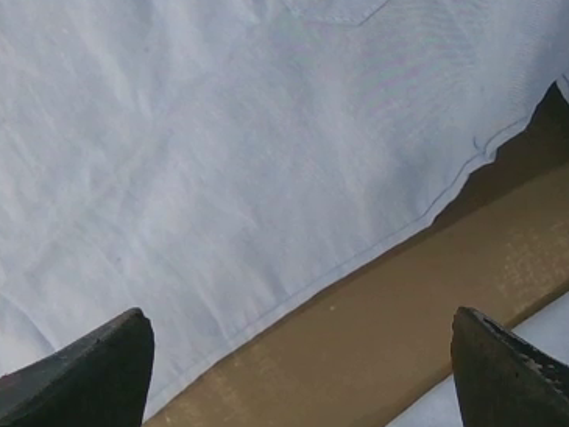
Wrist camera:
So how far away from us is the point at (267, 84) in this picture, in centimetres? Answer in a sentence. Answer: The point at (267, 84) sits 22.7 centimeters from the camera.
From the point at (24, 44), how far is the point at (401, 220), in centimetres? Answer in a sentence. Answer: In the real scene, the point at (24, 44) and the point at (401, 220) are separated by 17.5 centimeters, point to point.
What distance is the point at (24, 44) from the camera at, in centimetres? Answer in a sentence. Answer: From the lens, the point at (24, 44) is about 26.6 centimeters away.
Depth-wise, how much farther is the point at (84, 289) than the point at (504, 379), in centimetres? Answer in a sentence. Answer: The point at (84, 289) is farther from the camera than the point at (504, 379) by 19.6 centimeters.
